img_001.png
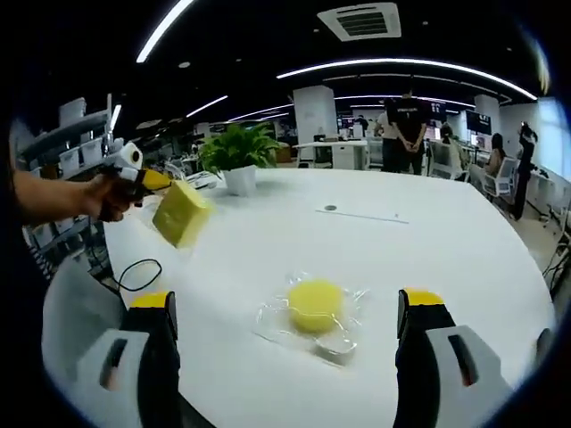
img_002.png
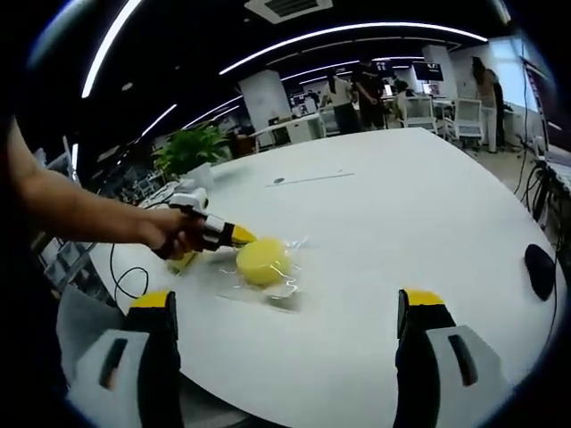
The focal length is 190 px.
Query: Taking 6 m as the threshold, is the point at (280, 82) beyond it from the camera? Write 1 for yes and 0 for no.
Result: 0
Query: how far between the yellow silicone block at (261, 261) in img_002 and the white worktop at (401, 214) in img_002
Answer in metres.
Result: 0.264 m
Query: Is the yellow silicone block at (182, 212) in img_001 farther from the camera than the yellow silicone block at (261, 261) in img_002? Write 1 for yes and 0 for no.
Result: 0
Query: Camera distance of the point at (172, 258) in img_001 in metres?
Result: 0.416 m
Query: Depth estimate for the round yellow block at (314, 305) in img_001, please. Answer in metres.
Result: 0.222 m
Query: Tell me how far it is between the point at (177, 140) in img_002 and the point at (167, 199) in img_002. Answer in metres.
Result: 0.489 m
